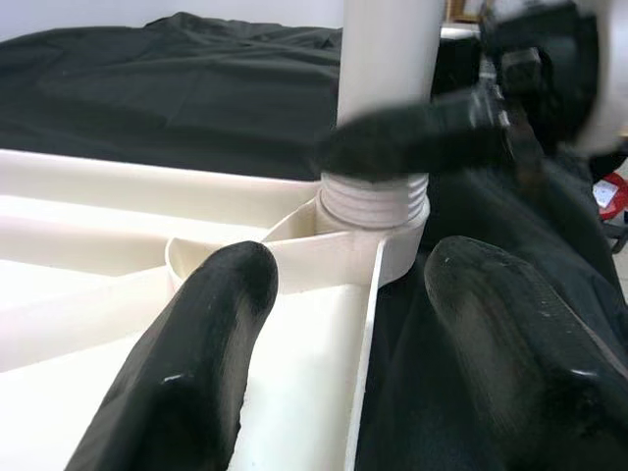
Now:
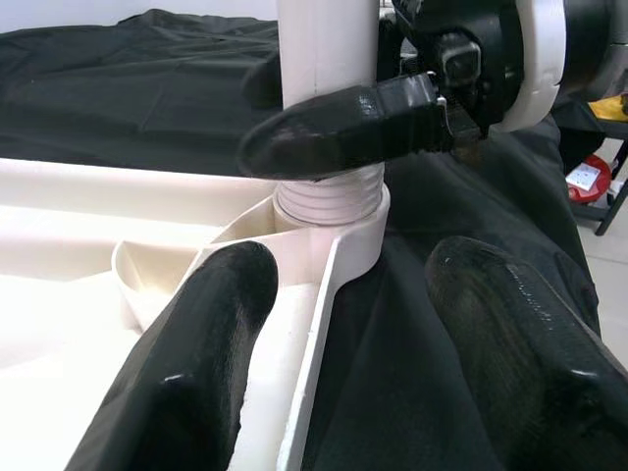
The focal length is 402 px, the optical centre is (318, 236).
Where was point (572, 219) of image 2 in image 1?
[606, 241]
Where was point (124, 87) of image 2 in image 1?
[154, 89]
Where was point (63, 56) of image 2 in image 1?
[94, 55]
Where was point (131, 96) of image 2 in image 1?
[162, 98]
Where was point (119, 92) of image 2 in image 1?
[149, 93]
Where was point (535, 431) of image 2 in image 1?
on the gripper
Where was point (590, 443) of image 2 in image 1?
on the gripper
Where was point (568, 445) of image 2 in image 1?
on the gripper
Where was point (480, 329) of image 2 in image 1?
on the gripper
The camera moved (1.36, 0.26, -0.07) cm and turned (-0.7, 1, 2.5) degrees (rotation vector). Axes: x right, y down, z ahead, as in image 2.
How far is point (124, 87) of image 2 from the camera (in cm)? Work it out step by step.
Match in image 1: (154, 89)
Lens distortion: small
With the camera's turn undone = (154, 89) rotated by (0.7, -1, -2.5) degrees = (139, 90)
Shift in x = 139 - 124 = 15 px
Pixels from centre = 139 - 318 = -179 px
Depth = (focal length × move right - pixels from centre × move ahead) / shift = (402 × 1.36 - (-179) × (-0.07)) / 15 = (546.72 - 12.53) / 15 = 534.19 / 15 = 35.6 cm
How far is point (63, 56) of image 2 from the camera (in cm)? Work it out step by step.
Match in image 1: (94, 55)
Lens distortion: small
With the camera's turn undone = (94, 55) rotated by (0.7, -1, -2.5) degrees = (76, 57)
Shift in x = 76 - 63 = 13 px
Pixels from centre = 76 - 318 = -242 px
Depth = (focal length × move right - pixels from centre × move ahead) / shift = (402 × 1.36 - (-242) × (-0.07)) / 13 = (546.72 - 16.94) / 13 = 529.78 / 13 = 40.8 cm
